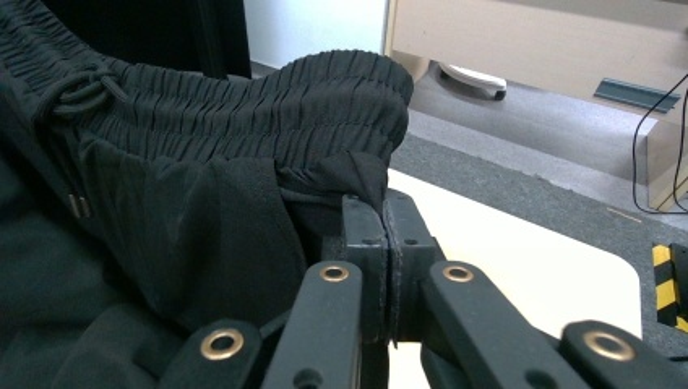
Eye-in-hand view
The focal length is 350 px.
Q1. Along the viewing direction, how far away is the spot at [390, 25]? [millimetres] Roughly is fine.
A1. 1412 mm

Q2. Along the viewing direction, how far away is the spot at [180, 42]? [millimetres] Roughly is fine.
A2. 1487 mm

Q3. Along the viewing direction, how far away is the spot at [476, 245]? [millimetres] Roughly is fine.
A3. 423 mm

